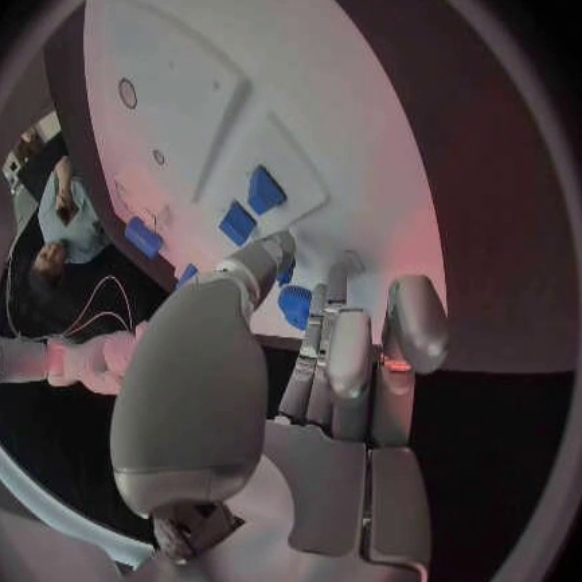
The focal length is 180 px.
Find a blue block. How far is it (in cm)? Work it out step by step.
Location: (265, 192)
Edges: (251, 177), (273, 206)
Span in pixels = sqrt((273 - 251)**2 + (206 - 177)**2) = 36 px
True span ~ 1.8 cm
Depth = focal length * true span / span in pixels = 180 * 1.8 / 36 = 9.0 cm
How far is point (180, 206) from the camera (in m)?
0.164
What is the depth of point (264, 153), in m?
0.084
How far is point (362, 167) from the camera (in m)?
0.072
